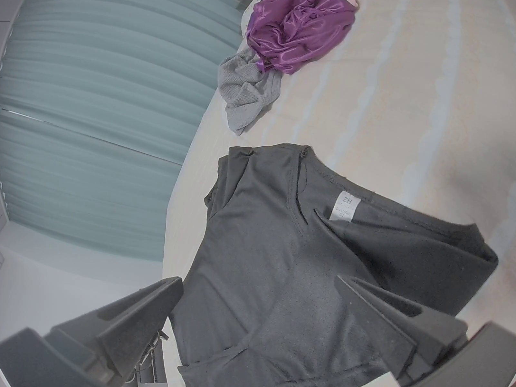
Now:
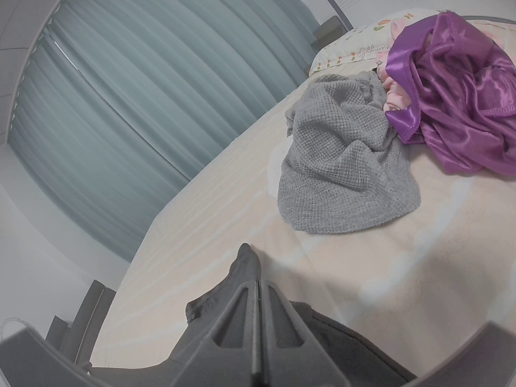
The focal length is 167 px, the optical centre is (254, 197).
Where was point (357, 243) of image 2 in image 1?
[260, 122]
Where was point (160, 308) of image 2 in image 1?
[196, 228]
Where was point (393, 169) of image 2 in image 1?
[270, 85]
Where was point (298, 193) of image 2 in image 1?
[234, 116]
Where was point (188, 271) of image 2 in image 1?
[204, 195]
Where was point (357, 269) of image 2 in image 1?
[261, 130]
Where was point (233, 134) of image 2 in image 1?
[201, 111]
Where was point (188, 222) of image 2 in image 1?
[194, 180]
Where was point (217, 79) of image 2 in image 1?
[168, 72]
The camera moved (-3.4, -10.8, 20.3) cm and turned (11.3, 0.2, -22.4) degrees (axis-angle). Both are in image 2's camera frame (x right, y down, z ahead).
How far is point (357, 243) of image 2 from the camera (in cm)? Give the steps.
In image 1: (260, 122)
Lens distortion: too large to triangulate
Estimated depth ≈ 12.7 cm
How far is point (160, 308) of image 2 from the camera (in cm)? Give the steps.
In image 1: (196, 228)
Lens distortion: too large to triangulate
Estimated depth ≈ 26.5 cm
